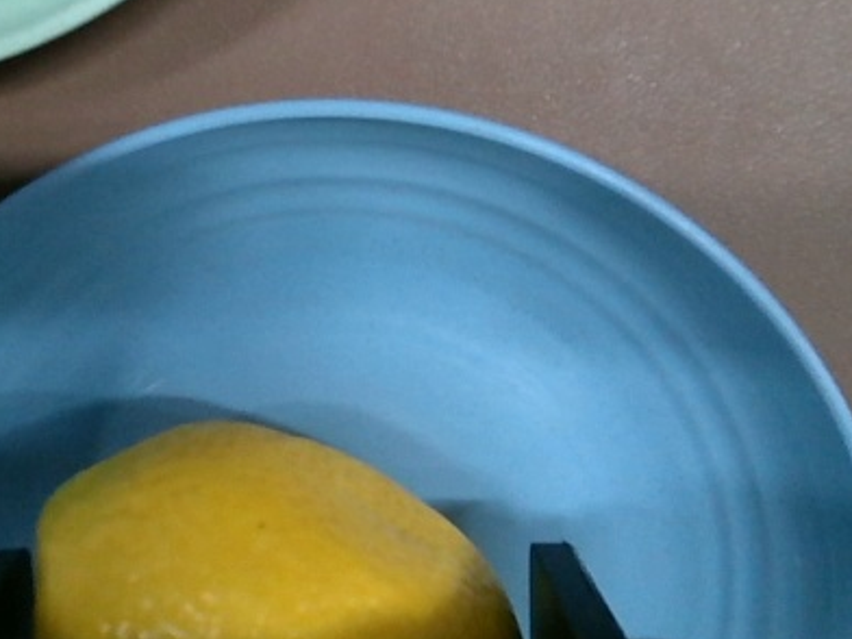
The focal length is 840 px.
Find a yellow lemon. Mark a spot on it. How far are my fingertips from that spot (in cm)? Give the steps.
Where the fingertips would meet: pixel (284, 557), depth ≈ 16.4 cm
Yellow lemon: pixel (283, 598), depth ≈ 11.7 cm
Ahead = object depth − fingertip depth = 11.7 − 16.4 = -4.7 cm
Right of the fingertips ≈ 0.3 cm
Down from the fingertips ≈ -1.1 cm
Total distance = √(ahead² + right² + down²) = √((-4.7)² + 0.3² + (-1.1)²) = 4.8 cm
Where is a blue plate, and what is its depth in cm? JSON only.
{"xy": [509, 292], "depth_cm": 15.4}
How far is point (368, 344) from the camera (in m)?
0.160
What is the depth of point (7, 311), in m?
0.154
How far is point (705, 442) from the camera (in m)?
0.153
